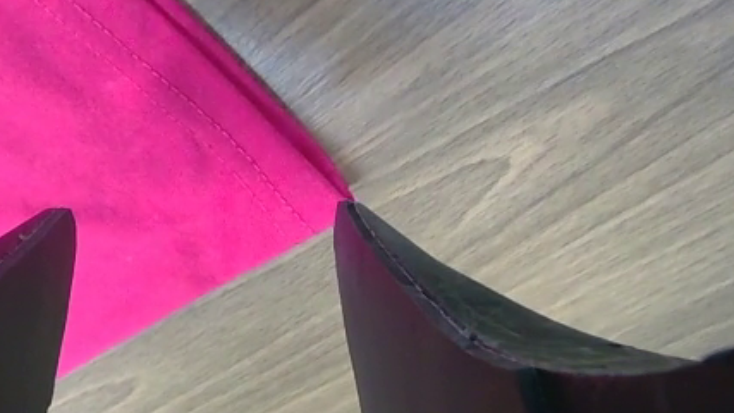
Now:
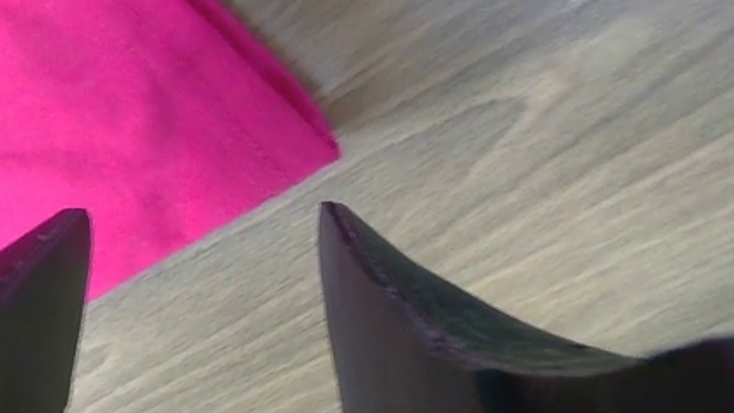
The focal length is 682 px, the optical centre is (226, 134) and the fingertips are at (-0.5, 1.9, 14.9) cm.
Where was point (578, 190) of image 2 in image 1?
[553, 232]
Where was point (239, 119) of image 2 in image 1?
[272, 178]
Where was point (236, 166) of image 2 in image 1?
[266, 217]
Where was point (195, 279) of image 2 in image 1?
[220, 316]
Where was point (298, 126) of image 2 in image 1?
[321, 184]
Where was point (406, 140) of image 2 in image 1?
[409, 193]
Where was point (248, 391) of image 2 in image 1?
out of view
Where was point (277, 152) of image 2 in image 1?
[303, 206]
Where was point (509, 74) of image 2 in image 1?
[495, 139]
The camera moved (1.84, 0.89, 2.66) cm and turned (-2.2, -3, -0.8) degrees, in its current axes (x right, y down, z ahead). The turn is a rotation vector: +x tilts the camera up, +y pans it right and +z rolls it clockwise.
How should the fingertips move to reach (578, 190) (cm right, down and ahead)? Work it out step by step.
Same point in image 1: (553, 232)
Lens distortion: small
Without the rotation = (553, 232) rotated by (2.2, 3, 0.8) degrees = (595, 213)
Disparity in y = 213 - 190 = 23 px
Pixels from centre = 213 - 134 = 79 px
Depth = (focal length · move down - pixels from centre · move ahead) / disparity = (682 · 0.89 - 79 · 2.66) / 23 = (606.98 - 210.14) / 23 = 396.84 / 23 = 17.3 cm
Right of the camera = (x - centre x) · depth / focal length = (578 - 226) · 17.3 / 682 = 8.9 cm
Down from the camera = (y - centre y) · depth / focal length = (190 - 134) · 17.3 / 682 = 1.4 cm
From the fingertips = (right, down, depth) - fingertips = (8.9, 1.4, 17.3) - (-0.5, 1.9, 14.9) = (9.4, -0.5, 2.4) cm
Between the fingers? no
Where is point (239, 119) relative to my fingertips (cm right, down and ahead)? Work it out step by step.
Same point in image 1: (272, 178)
Lens distortion: small
Without the rotation = (272, 178) rotated by (2.2, 3, 0.8) degrees = (307, 153)
Disparity in x = 307 - 239 = 68 px
Pixels from centre = 307 - 226 = 81 px
Depth = (focal length · move right - pixels from centre · move ahead) / disparity = (682 · 1.84 - 81 · 2.66) / 68 = (1254.88 - 215.46) / 68 = 1039.42 / 68 = 15.3 cm
Right of the camera = (x - centre x) · depth / focal length = (239 - 226) · 15.3 / 682 = 0.3 cm
Down from the camera = (y - centre y) · depth / focal length = (119 - 134) · 15.3 / 682 = -0.3 cm
From the fingertips = (right, down, depth) - fingertips = (0.3, -0.3, 15.3) - (-0.5, 1.9, 14.9) = (0.8, -2.2, 0.4) cm
Between the fingers? no
